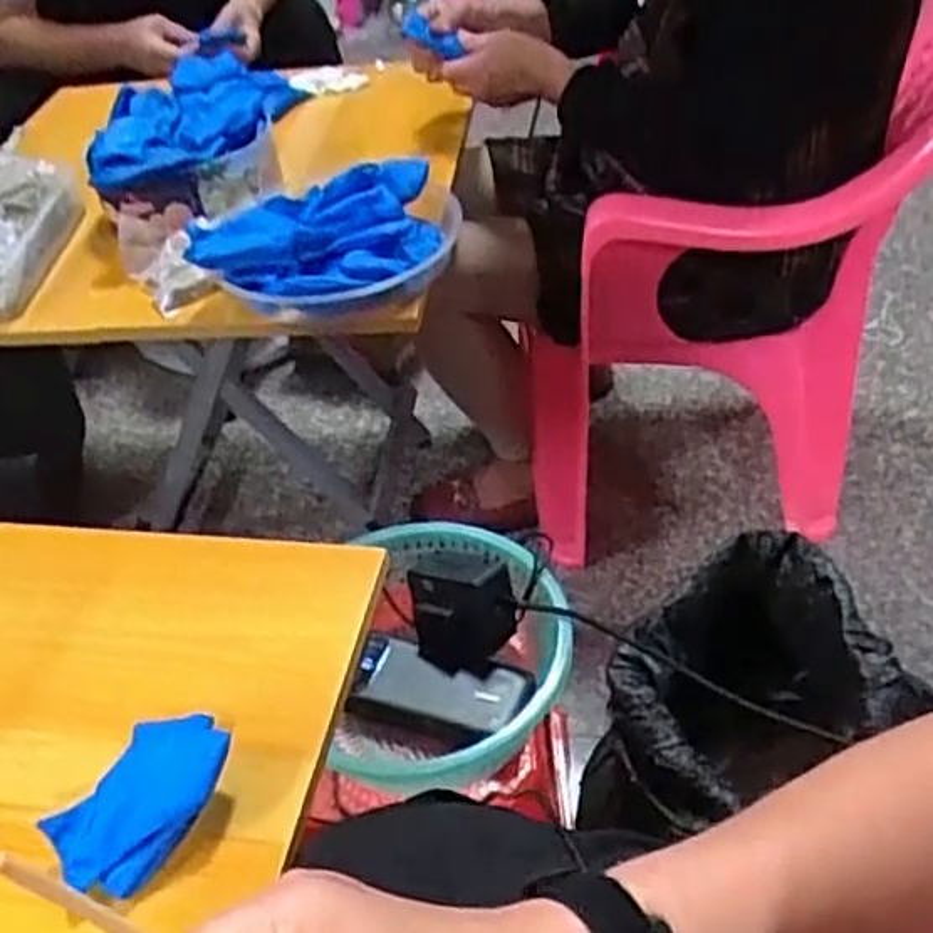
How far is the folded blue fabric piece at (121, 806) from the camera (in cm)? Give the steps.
Opposite edges: (65, 881), (221, 727)
Actual size ≈ 11.6 cm
Size in pixels = √((221 - 65)² + (881 - 727)²) = 219 px
Focal length ≈ 1000 px
Depth = focal length × actual size / size in pixels = 1000 × 11.6 / 219 = 53.0 cm
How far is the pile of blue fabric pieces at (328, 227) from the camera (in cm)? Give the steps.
Opposite edges: (184, 257), (428, 173)
Actual size ≈ 23.3 cm
Size in pixels = √((428 - 184)² + (257 - 173)²) = 258 px
Depth = focal length × actual size / size in pixels = 1000 × 23.3 / 258 = 90.3 cm
